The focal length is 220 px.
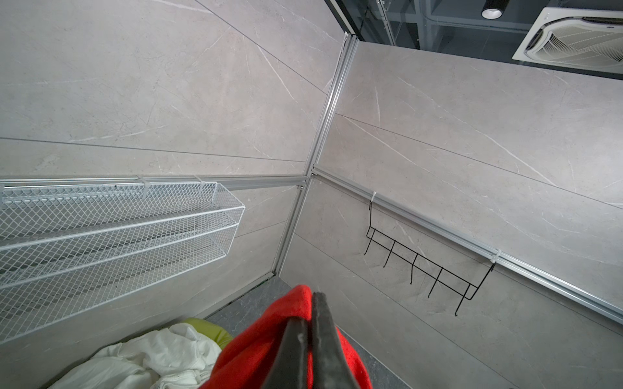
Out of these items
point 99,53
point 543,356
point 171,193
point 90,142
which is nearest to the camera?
point 99,53

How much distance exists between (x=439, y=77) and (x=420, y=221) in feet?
1.378

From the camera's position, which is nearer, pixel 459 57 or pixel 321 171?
pixel 459 57

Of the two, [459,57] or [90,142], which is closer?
[90,142]

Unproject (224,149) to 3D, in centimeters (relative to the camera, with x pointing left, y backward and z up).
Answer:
(21.3, -53.5, 8.2)

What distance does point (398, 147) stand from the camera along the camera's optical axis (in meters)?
0.738

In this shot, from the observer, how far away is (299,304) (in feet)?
0.268

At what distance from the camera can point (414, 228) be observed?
2.363 feet

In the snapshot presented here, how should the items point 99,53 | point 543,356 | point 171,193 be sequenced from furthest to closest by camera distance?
point 543,356, point 171,193, point 99,53

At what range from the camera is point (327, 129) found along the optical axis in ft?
2.828

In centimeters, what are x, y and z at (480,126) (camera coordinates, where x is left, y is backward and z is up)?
(-48.7, -62.4, 15.7)

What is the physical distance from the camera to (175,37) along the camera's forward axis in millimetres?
364

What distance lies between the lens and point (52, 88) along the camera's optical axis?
0.279 meters

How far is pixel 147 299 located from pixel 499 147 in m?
0.984

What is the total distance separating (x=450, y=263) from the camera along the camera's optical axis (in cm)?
67.2

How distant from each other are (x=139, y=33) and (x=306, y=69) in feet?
1.444

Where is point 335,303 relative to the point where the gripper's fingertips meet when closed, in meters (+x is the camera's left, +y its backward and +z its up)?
(-0.102, -0.787, -0.396)

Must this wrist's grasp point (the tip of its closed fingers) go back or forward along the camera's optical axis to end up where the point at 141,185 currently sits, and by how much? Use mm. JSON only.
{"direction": "forward", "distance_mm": 294}

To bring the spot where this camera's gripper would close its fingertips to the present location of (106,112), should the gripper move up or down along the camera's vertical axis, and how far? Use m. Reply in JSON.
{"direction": "up", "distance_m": 0.154}

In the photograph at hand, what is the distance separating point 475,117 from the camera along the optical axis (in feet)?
2.067

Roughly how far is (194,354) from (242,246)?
334mm

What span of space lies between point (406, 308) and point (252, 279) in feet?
1.902

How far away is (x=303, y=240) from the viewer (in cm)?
94.8

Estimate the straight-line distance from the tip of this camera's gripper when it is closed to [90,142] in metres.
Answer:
0.423

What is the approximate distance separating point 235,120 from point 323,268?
64.4cm

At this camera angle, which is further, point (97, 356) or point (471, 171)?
point (471, 171)

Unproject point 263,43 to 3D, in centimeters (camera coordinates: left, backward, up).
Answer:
(11.0, -51.1, 31.0)
